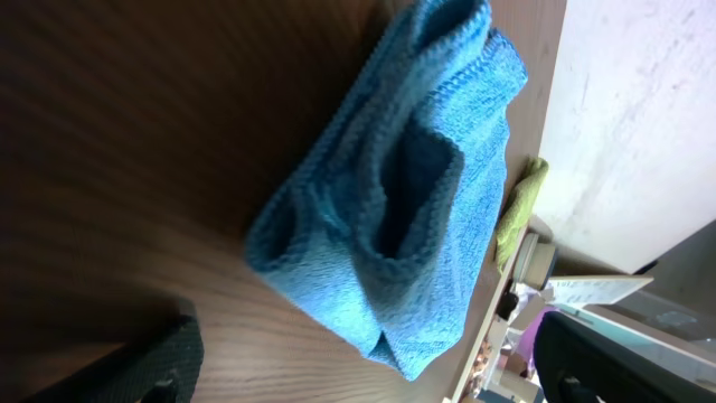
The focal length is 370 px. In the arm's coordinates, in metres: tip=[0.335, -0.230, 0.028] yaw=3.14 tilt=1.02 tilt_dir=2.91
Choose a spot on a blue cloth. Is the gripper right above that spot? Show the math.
Blue cloth: pixel (371, 231)
Where the gripper would land: (291, 293)
Error right in the image ~ 0.011 m
Error up in the image ~ 0.026 m
Image right, in the arm's axes = (cos(yaw), sin(yaw)) = (cos(3.14), sin(3.14)) = (-1.000, 0.002)
Image up, in the arm's axes = (-sin(yaw), cos(yaw)) = (-0.002, -1.000)
Move = error right * image right + error up * image up = 0.011 * (-1.000, 0.002) + 0.026 * (-0.002, -1.000) = (-0.011, -0.026) m
Goal = tip + move = (0.335, -0.230) + (-0.011, -0.026) = (0.324, -0.256) m
Distance to move = sqrt((-0.011)**2 + (-0.026)**2) = 0.028 m
Lined up (within 0.02 m)? 0.028 >= 0.02, so no
